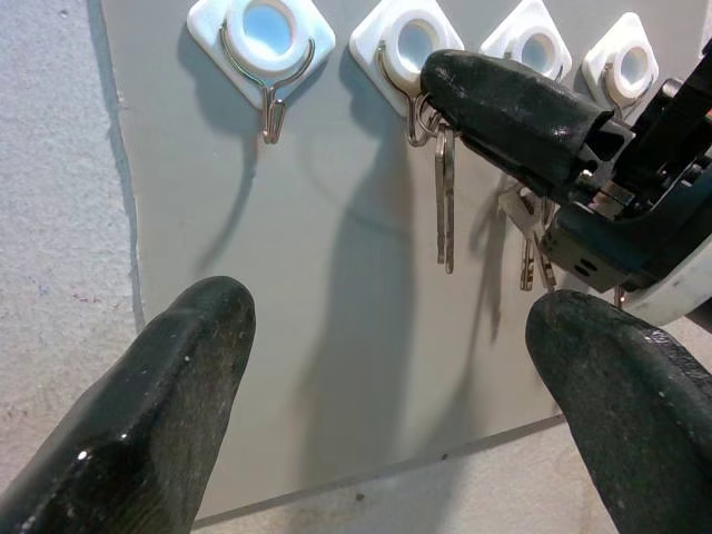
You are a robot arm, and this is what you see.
Operator: What's the depth of pixel (507, 344) in this frame, in cm?
Robot: 24.2
Operator: Quick one: depth of pixel (189, 338), in cm?
Robot: 7.0
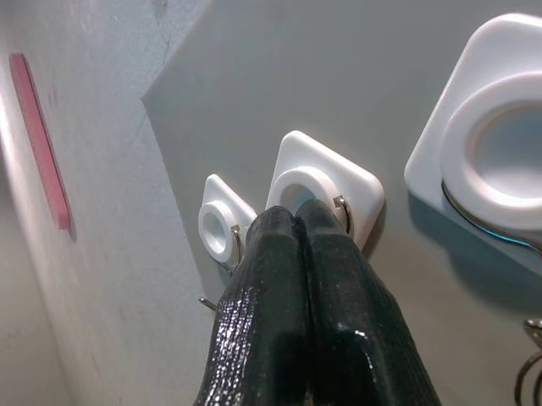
Operator: What's the depth of pixel (157, 105) in this frame, in cm?
Robot: 19.7
Operator: Quick one: depth of the hook at (341, 203), in cm?
Robot: 10.2
